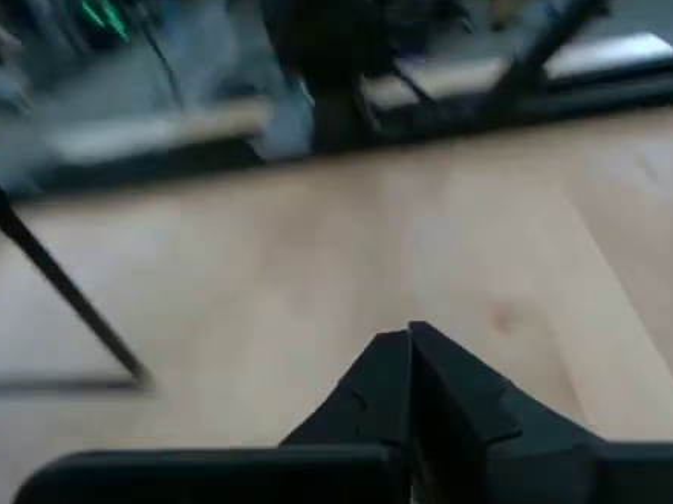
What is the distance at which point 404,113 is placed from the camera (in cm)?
46.5

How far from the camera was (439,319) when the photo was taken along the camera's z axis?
0.287 metres

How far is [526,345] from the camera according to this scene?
0.261 meters

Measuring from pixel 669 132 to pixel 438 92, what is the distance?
0.204 meters

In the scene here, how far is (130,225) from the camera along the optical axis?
449mm

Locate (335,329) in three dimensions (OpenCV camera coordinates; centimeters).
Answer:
(0.0, 4.7, 29.9)

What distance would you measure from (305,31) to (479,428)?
41.8cm

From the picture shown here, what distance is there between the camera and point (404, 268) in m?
0.329

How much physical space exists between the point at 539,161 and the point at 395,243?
0.146m

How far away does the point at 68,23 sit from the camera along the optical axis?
403.7 centimetres

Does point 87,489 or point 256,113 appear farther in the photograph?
point 256,113

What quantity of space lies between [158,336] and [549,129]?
14.17 inches

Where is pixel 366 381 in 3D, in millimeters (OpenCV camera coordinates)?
(5, 20, 76)

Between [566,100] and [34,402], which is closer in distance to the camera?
[34,402]

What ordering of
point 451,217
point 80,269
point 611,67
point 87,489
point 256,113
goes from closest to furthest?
point 87,489 < point 451,217 < point 80,269 < point 611,67 < point 256,113

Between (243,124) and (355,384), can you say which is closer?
(355,384)

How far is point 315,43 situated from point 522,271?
0.867ft

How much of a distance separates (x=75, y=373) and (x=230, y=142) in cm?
26.6

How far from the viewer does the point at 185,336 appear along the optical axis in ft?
1.058

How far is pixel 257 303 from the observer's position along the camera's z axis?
333 millimetres

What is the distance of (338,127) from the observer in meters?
0.466

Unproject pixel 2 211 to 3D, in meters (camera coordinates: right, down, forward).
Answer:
(-0.157, -0.019, 0.237)

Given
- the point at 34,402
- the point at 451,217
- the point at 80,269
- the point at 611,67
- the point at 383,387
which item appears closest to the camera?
the point at 383,387
